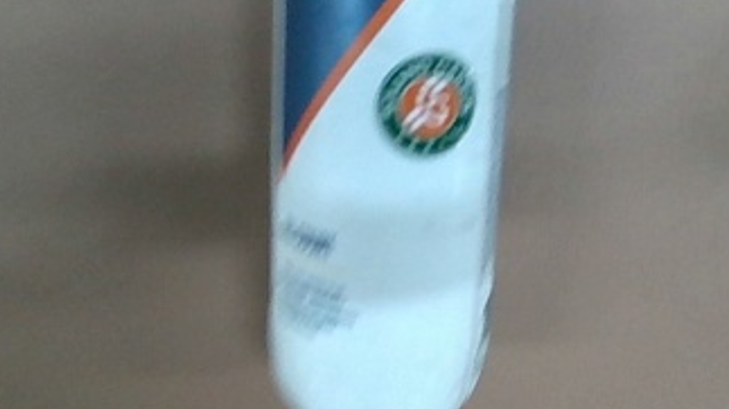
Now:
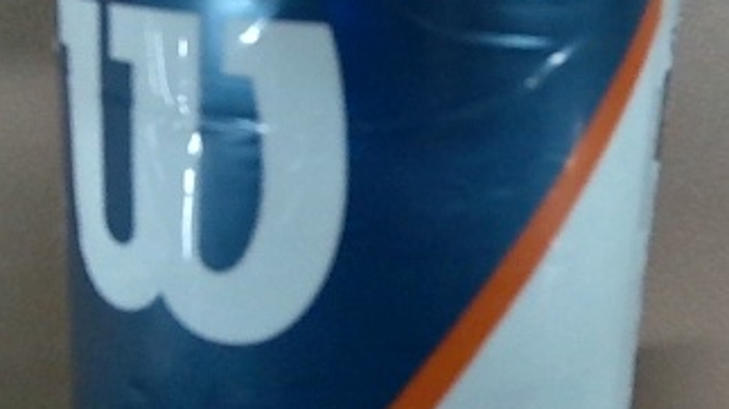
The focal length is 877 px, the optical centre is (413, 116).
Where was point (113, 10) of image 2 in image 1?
out of view
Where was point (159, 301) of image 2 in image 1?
out of view
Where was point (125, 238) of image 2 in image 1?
out of view
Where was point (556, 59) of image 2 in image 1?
out of view
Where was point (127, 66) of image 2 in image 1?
out of view
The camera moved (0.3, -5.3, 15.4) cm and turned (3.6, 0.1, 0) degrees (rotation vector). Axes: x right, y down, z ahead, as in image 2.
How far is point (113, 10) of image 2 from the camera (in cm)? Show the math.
In image 1: out of view, so can't triangulate
Estimated depth ≈ 8.1 cm
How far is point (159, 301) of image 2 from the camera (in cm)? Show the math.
In image 1: out of view, so can't triangulate
Estimated depth ≈ 8.3 cm
